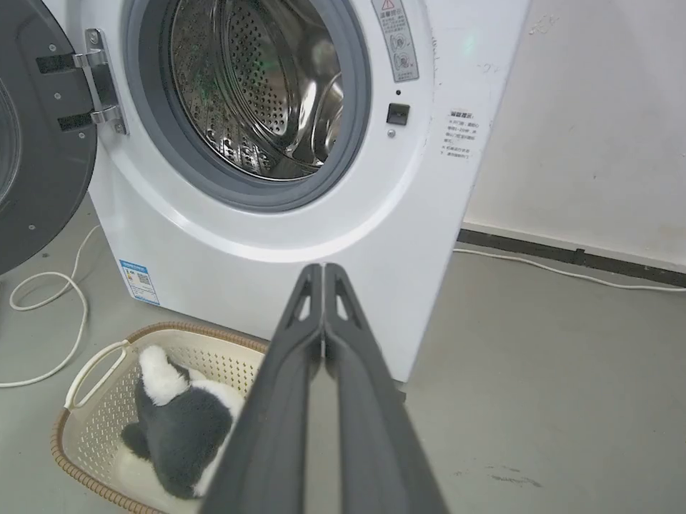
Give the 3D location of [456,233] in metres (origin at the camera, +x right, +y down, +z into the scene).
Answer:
(0.135, -0.029, 0.432)

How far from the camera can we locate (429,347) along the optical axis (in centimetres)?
73.6

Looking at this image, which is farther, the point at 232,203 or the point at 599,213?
the point at 599,213

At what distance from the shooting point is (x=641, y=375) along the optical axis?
719 mm

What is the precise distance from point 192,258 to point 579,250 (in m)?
0.94

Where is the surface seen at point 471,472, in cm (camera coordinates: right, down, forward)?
(19.8, 33.5, 55.5)

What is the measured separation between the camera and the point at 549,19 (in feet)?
2.31

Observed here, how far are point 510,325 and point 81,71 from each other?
2.941 feet

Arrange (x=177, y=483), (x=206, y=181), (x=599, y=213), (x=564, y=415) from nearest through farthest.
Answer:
1. (x=177, y=483)
2. (x=206, y=181)
3. (x=564, y=415)
4. (x=599, y=213)

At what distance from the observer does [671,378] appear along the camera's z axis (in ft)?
2.35

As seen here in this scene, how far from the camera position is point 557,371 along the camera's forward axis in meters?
0.72

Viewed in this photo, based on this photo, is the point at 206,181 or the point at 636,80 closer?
the point at 206,181

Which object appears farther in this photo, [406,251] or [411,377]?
[411,377]

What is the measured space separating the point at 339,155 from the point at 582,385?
648 millimetres

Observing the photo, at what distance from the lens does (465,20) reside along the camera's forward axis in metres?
0.31

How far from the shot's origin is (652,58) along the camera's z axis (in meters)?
0.70

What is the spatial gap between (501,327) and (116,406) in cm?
75.0

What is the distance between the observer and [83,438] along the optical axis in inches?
17.01

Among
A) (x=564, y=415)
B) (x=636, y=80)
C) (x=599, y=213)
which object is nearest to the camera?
(x=564, y=415)

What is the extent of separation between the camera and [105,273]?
82.8 centimetres

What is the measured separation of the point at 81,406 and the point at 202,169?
1.219 feet

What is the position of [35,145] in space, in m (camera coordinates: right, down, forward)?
(-0.399, -0.145, 0.414)

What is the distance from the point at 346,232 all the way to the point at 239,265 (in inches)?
7.83
